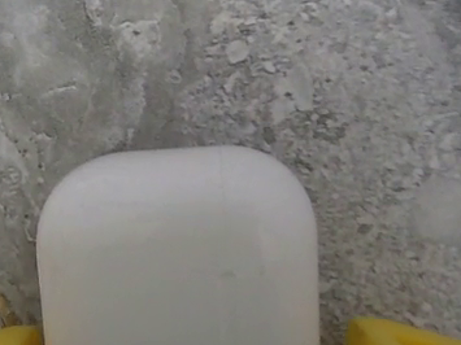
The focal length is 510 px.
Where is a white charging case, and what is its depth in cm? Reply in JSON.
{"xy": [177, 256], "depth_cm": 7.3}
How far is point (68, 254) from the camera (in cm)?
7.6
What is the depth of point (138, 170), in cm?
7.6
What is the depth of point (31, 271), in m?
0.09
